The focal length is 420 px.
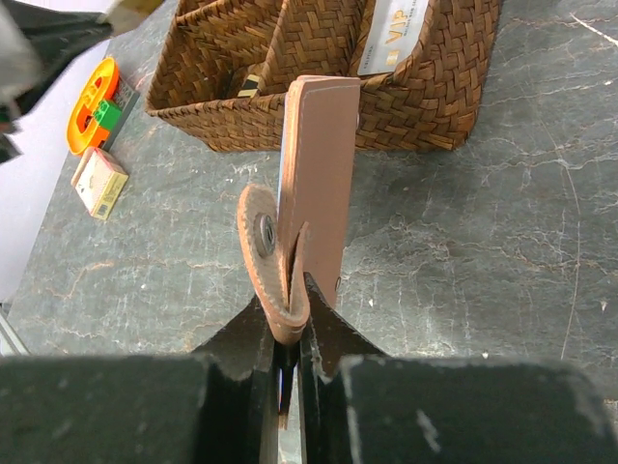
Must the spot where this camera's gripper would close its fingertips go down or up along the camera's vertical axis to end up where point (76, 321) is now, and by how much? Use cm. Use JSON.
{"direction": "down", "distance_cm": 9.2}

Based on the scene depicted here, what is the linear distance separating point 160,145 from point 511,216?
1.289 feet

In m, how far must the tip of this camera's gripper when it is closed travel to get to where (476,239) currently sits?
0.130

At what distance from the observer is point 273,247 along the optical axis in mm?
102

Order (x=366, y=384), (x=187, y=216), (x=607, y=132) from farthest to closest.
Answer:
(x=187, y=216)
(x=607, y=132)
(x=366, y=384)

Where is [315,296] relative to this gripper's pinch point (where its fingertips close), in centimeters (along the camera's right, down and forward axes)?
(0.9, 0.1, -3.3)

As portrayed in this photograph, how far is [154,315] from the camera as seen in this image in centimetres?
40.1

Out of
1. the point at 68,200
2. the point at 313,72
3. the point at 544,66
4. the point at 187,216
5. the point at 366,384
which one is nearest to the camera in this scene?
the point at 366,384

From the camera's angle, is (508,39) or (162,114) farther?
(162,114)

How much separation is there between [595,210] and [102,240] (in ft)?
1.649

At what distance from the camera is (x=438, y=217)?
25.0 centimetres

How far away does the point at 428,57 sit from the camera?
20.0cm

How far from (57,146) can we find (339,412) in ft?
2.789

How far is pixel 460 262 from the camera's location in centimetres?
23.4

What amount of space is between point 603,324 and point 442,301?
7.3cm

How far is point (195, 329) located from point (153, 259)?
0.365 feet

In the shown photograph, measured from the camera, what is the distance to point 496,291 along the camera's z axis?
0.718 feet

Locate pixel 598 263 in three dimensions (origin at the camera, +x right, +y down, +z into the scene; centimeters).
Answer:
(13.3, 1.4, 19.6)

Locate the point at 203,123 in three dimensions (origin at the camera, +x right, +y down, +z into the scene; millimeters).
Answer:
(-86, -88, 335)

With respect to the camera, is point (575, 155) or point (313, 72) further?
point (313, 72)

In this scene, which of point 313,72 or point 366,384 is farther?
point 313,72

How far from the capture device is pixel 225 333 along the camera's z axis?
0.090 meters

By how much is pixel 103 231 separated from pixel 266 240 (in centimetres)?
48.5

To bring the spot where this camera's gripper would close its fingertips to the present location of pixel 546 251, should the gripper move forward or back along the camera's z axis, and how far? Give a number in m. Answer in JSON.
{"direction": "forward", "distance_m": 0.061}

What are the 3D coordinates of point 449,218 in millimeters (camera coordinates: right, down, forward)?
(81, -8, 245)

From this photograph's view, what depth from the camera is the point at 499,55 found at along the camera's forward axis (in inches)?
9.99

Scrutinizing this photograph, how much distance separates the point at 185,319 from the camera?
0.368 m
